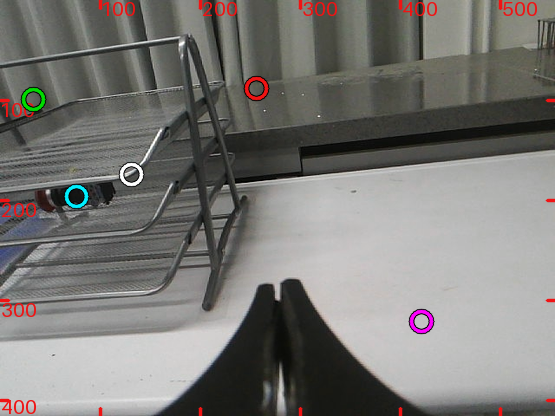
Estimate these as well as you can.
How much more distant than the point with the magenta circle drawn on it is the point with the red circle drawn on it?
roughly 77.7 cm
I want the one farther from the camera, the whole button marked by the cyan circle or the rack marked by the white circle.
the whole button
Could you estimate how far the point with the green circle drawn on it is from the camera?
roughly 125.6 cm
